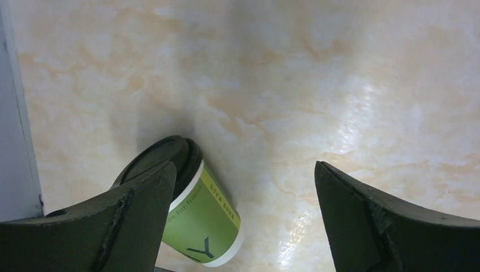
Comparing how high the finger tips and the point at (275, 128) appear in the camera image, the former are lower.
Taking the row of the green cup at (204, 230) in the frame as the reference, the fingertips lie above it.
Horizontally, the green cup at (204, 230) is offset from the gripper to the left.
